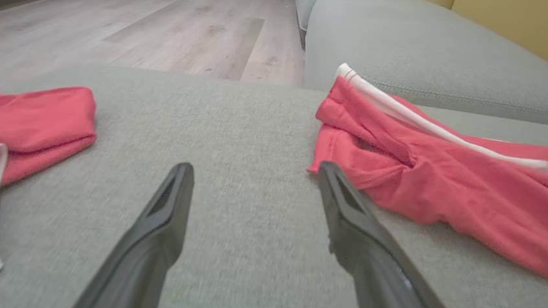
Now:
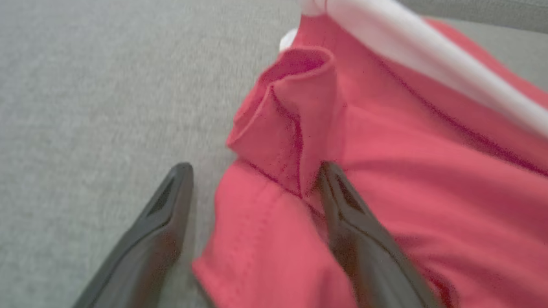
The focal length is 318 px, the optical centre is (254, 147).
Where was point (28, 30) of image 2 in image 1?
[195, 94]
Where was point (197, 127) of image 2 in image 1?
[291, 134]
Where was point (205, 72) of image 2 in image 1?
[288, 116]
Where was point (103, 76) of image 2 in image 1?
[241, 114]
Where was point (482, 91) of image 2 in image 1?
[412, 118]
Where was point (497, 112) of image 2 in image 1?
[420, 127]
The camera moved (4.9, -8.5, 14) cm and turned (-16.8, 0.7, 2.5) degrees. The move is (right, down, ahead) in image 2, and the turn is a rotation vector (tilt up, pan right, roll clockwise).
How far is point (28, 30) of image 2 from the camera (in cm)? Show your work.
Match in image 1: (195, 94)
Lens distortion: too large to triangulate
Estimated depth ~ 16.5 cm
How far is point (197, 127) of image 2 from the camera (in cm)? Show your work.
Match in image 1: (291, 134)
Lens distortion: small
Corrected for the turn = (291, 134) rotated by (16.8, -0.7, -2.5) degrees = (286, 35)
Disparity in y = 35 - 127 = -92 px
Pixels from centre = 35 - 147 = -112 px
Depth = (focal length * move down - pixels from centre * move ahead) / disparity = (318 * (-8.5) - (-112) * 14) / (-92) = (-2703 - (-1568)) / (-92) = -1135 / (-92) = 12.3 cm
